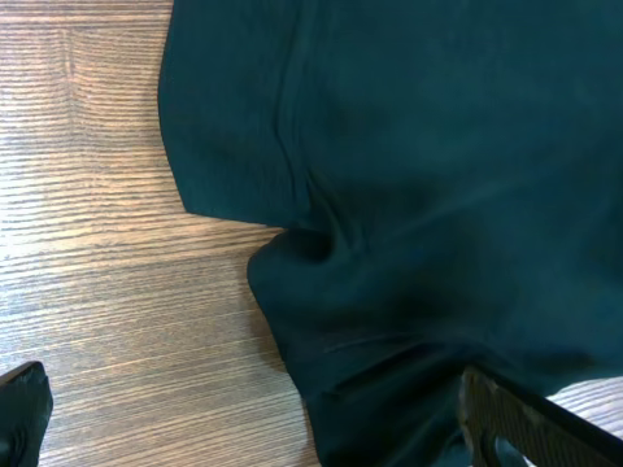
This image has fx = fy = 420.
- Find: distance between gripper tips and the fabric at pixel [436, 131].
Options: 0.196 m | 0.060 m | 0.109 m
- 0.196 m
